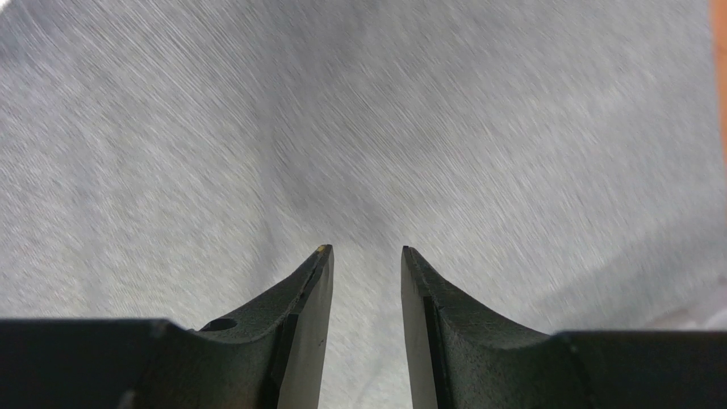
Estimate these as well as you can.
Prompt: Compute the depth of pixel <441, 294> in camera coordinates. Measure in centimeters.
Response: About 9.4cm.

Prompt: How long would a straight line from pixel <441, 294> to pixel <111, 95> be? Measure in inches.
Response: About 5.5in.

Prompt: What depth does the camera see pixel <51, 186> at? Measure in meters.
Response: About 0.152m.

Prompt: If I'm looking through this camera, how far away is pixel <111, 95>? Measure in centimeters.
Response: About 13.8cm.

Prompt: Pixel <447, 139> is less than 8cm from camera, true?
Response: No.

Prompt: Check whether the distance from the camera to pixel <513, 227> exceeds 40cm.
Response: No.

